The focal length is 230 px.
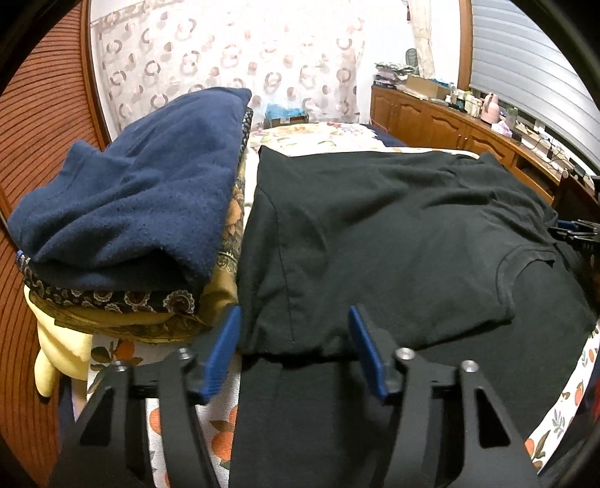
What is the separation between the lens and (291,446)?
0.269 feet

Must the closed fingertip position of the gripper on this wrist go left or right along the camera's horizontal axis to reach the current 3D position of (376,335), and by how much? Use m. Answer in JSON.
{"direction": "right", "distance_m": 0.034}

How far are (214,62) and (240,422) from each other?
6.413ft

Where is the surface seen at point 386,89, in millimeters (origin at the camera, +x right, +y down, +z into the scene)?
(778, -1385, 1508)

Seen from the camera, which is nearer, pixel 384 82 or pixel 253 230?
pixel 253 230

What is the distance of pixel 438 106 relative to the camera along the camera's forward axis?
1.095m

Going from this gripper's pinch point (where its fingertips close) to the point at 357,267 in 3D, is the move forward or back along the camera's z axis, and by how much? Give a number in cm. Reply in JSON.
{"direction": "forward", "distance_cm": 2.2}

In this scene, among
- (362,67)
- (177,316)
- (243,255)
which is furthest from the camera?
(362,67)

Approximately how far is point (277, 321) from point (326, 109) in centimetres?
202.1

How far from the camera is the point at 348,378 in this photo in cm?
10.9

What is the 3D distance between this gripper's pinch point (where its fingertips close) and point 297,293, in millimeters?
13

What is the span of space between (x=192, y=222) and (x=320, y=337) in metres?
0.087

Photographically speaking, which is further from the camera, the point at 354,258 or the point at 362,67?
the point at 362,67

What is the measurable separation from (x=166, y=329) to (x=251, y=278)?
6.2 cm

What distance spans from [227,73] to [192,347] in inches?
75.20

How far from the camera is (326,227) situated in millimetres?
172

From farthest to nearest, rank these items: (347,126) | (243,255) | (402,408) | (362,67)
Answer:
(362,67) > (347,126) > (243,255) > (402,408)

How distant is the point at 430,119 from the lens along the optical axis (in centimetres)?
121.0

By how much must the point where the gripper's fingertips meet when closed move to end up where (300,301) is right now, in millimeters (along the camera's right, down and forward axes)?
(4, -6, 5)

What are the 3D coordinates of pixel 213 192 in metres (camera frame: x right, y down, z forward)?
(-0.037, -0.028, 0.100)

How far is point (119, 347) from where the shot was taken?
0.123 metres

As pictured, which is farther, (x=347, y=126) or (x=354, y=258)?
(x=347, y=126)

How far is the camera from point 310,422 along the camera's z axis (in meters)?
0.092

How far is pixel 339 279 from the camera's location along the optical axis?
146mm

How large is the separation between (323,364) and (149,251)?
0.101m

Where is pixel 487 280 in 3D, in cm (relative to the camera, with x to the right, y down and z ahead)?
(15.2, 2.2, 13.6)

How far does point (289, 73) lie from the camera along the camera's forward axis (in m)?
1.426
